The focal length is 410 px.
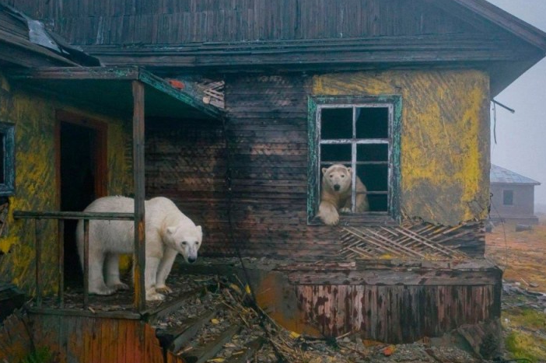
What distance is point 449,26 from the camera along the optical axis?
623 centimetres

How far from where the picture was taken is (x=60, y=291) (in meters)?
4.48

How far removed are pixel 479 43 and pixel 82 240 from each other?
6.13m

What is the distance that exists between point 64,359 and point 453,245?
5.31 m

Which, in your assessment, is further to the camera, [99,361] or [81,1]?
[81,1]

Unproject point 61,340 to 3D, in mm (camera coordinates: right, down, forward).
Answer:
(-2229, 1686, 4414)

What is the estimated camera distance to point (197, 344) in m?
4.51

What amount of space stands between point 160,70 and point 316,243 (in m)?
3.87

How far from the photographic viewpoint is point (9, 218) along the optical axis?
15.2 feet

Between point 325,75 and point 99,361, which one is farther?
point 325,75

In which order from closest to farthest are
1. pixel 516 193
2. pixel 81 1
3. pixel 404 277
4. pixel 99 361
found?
pixel 99 361 → pixel 404 277 → pixel 81 1 → pixel 516 193

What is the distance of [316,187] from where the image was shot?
21.4 ft

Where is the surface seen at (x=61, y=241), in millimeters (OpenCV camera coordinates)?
(-2319, 658, 4598)

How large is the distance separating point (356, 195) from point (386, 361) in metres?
2.55

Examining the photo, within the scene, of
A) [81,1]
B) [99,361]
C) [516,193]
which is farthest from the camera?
[516,193]

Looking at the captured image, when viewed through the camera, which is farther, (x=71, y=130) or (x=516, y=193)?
(x=516, y=193)

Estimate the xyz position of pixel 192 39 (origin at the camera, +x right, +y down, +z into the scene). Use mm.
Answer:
(-1356, -2404, 7084)

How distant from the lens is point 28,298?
4841 millimetres

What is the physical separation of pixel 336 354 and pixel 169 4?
6.30 m

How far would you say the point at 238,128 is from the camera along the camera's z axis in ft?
22.1

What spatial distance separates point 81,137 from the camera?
6895 millimetres

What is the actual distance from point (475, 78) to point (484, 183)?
5.21ft

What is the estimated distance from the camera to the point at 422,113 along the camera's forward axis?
245 inches
